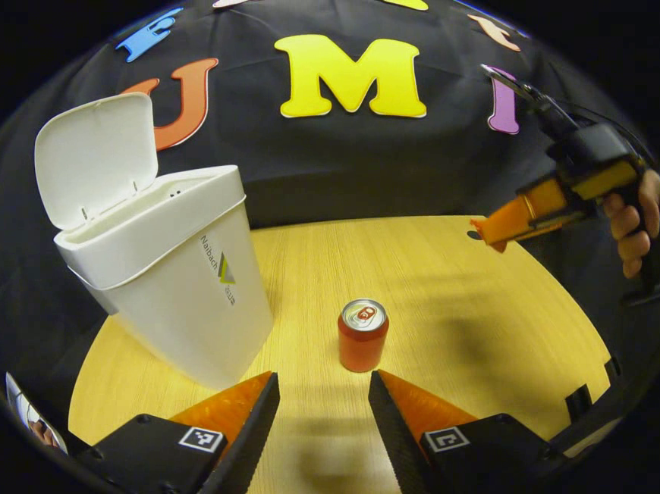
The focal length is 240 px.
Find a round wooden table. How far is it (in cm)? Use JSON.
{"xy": [453, 303], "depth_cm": 40.9}
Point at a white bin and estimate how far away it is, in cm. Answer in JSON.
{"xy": [180, 280], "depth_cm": 18.7}
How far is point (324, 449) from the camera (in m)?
0.23
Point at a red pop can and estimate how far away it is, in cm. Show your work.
Pixel: (363, 334)
Opposite edges: (339, 335), (386, 335)
Apparent span = 386 − 339 = 47 px
True span ≈ 5.3 cm
Distance = focal length × true span ÷ apparent span = 240 × 5.3 ÷ 47 = 27.1 cm
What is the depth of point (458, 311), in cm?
39.5
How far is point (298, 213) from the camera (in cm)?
60.5
